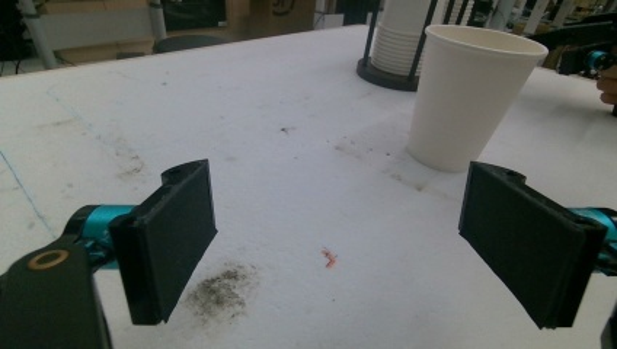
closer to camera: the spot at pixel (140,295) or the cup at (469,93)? The spot at pixel (140,295).
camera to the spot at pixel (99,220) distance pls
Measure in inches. 2.9 inches.
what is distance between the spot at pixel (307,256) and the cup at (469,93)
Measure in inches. 5.7 inches.
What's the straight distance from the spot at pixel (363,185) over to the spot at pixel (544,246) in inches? 5.8 inches.
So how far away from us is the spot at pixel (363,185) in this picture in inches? 8.5 inches.
